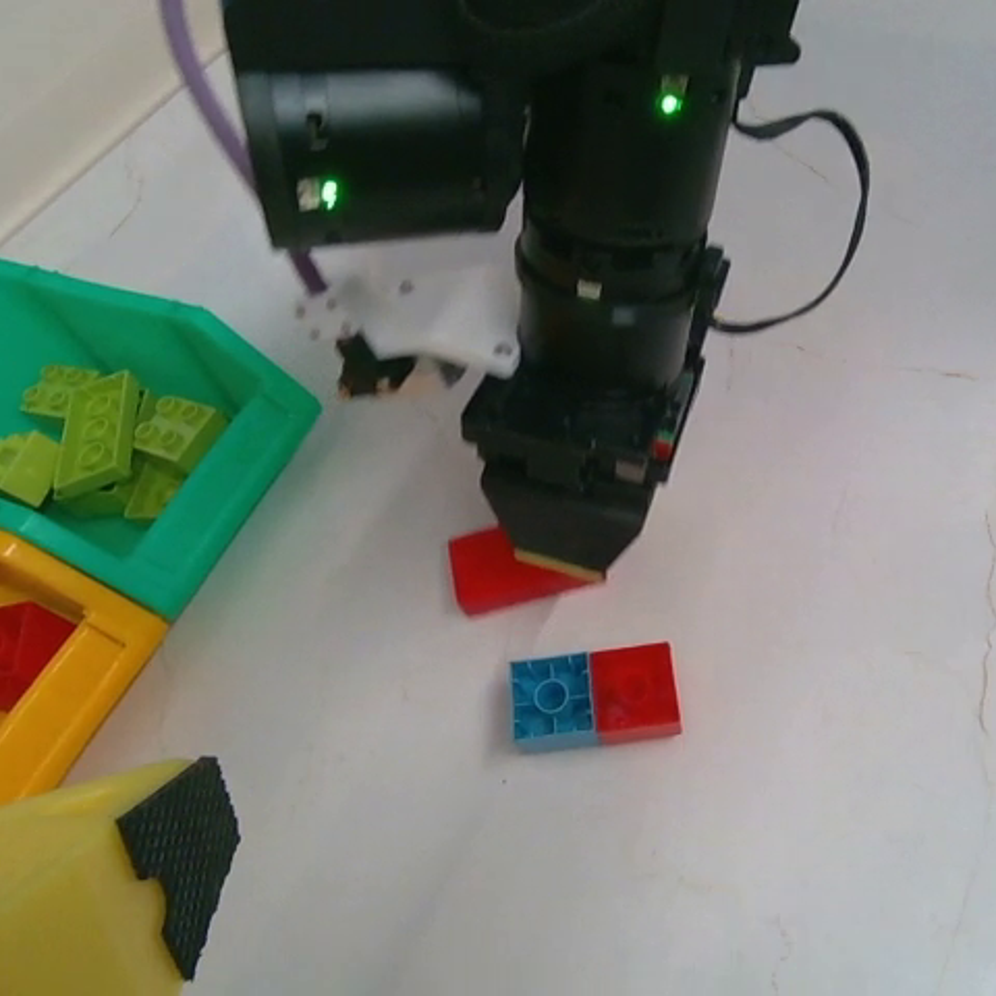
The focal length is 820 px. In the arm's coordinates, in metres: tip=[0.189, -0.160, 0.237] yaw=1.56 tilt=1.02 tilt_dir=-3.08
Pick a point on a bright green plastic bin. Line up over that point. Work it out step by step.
Bright green plastic bin: at (216, 494)
Going straight down, the gripper lands at: (706, 940)
Offset right in the image ≈ -0.198 m
Offset up in the image ≈ 0.169 m
Image right, in the arm's axes = (cos(yaw), sin(yaw)) = (cos(1.56), sin(1.56)) = (0.011, 1.000)
Image up, in the arm's axes = (-sin(yaw), cos(yaw)) = (-1.000, 0.011)
Move = offset right * image right + offset up * image up = -0.198 * (0.011, 1.000) + 0.169 * (-1.000, 0.011) = (-0.171, -0.196) m
New position = tip + move = (0.189, -0.160) + (-0.171, -0.196) = (0.018, -0.356) m
Length of the move = sqrt((-0.171)^2 + (-0.196)^2) = 0.260 m
Already lined up (within 0.02 m)? 0.260 >= 0.02, so no
